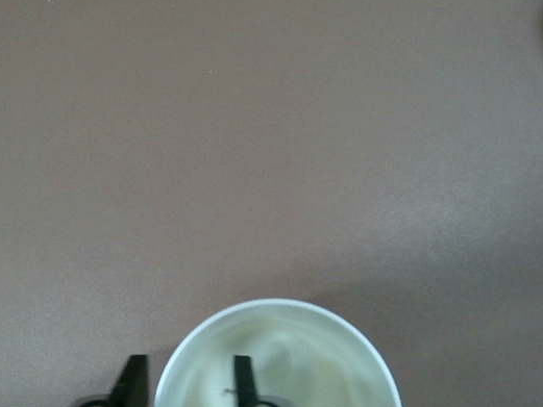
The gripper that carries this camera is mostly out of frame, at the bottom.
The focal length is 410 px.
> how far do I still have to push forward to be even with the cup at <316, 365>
20mm
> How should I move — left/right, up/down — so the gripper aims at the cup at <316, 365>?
right 57mm, up 3mm
